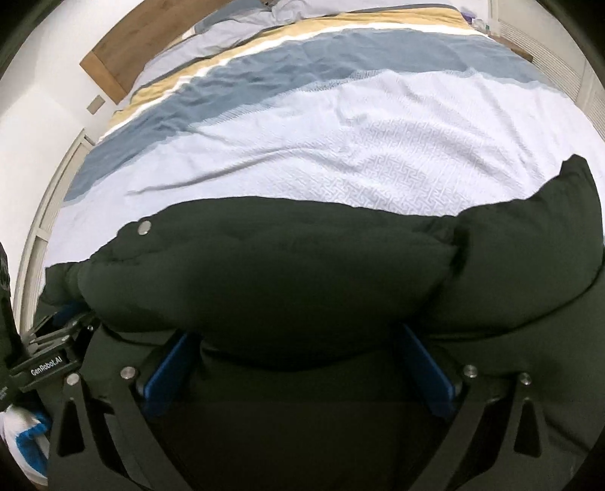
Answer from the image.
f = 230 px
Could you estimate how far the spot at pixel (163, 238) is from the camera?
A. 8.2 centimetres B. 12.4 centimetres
B.
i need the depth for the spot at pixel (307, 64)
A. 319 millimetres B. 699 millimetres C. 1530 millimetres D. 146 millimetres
A.
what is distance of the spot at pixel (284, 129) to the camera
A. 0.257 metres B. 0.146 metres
A.
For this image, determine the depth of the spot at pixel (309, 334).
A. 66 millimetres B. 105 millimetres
B.
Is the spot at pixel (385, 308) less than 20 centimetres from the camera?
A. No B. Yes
B.
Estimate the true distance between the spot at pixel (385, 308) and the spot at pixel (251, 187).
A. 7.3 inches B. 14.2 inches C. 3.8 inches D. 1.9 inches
A.
